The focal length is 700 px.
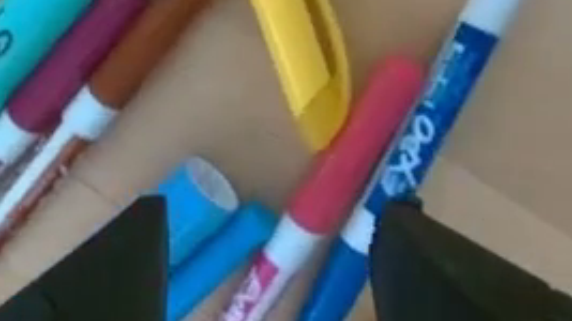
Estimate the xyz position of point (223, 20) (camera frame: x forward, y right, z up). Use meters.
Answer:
(0.174, -0.016, 0.036)

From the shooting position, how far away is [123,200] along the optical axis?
0.631 ft

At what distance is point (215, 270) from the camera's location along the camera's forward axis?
0.184 m

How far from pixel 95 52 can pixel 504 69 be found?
0.100 m

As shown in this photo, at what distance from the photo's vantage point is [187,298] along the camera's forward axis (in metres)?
0.187

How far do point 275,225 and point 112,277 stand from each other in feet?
0.360

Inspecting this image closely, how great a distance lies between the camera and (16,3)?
0.523 ft

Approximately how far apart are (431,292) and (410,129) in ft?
0.289

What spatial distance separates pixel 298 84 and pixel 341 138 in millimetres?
18

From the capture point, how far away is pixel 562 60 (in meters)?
0.170

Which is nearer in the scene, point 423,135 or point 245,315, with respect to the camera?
point 423,135

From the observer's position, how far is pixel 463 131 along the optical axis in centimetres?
17.7

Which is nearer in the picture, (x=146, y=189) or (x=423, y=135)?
(x=423, y=135)

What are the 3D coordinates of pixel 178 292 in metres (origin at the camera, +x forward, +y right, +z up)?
(0.187, -0.029, -0.035)

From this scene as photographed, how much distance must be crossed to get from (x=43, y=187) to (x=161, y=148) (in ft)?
0.110

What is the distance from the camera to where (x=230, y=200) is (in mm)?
181

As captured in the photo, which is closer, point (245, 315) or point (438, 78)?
point (438, 78)

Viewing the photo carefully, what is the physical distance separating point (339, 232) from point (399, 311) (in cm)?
8.9

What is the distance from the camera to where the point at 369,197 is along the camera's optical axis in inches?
6.96

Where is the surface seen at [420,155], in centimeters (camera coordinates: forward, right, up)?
(17.0, 3.2, 0.1)

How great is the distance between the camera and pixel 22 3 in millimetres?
159
